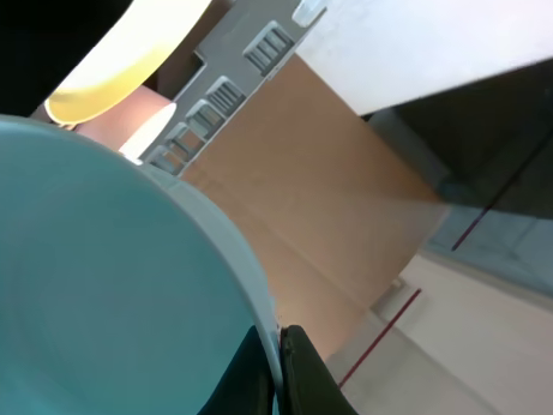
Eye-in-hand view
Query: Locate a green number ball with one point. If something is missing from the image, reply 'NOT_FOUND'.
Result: NOT_FOUND
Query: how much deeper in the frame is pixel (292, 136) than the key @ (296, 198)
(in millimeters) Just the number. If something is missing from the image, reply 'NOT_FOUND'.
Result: NOT_FOUND
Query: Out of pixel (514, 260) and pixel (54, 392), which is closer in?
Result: pixel (54, 392)
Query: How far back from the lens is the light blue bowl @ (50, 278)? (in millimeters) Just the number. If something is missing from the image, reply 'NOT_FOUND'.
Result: 126
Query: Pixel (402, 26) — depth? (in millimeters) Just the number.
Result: 668
